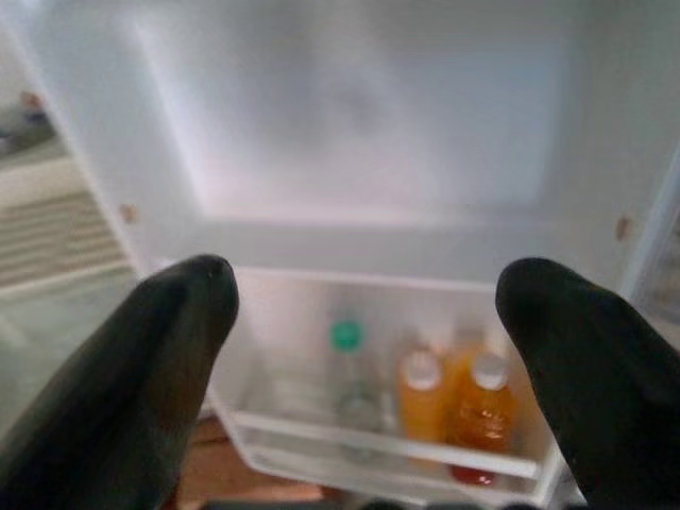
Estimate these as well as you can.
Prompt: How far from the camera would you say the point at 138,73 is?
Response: roughly 30.1 cm

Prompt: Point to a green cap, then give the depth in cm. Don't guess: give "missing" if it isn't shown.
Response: 345,336, 44.7 cm

